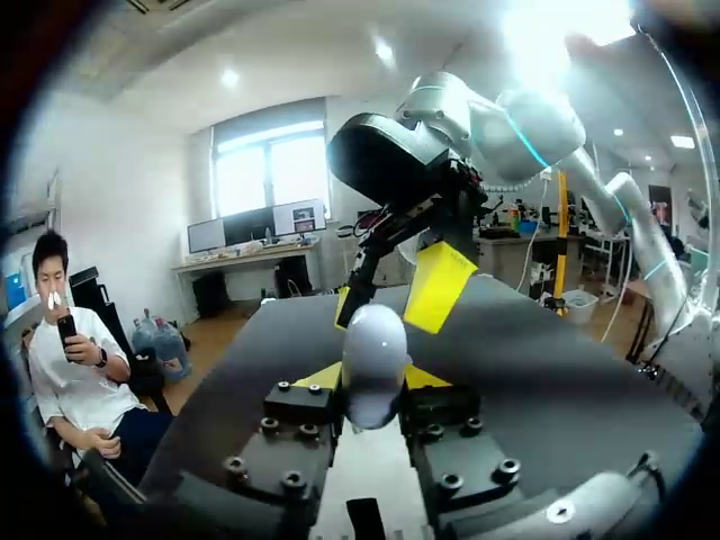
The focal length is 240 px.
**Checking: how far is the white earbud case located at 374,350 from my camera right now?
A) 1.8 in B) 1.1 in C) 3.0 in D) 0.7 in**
C

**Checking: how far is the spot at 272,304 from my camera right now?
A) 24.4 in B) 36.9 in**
A

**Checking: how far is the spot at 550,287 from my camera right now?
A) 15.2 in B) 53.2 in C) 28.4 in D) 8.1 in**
B

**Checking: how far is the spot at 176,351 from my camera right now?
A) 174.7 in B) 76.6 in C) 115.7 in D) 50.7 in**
D

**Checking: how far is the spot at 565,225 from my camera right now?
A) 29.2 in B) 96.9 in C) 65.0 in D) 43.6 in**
A

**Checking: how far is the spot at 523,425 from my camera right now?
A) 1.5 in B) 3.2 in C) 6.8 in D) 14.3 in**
C

